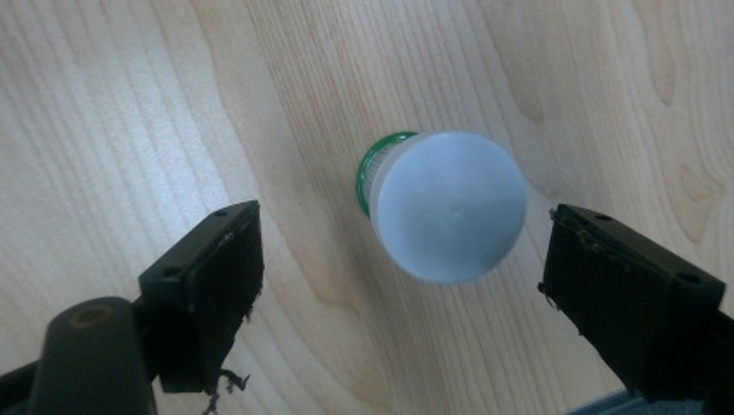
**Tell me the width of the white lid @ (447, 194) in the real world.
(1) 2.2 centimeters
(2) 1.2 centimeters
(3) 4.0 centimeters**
(3) 4.0 centimeters

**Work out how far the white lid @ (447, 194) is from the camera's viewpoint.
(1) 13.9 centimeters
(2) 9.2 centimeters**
(2) 9.2 centimeters

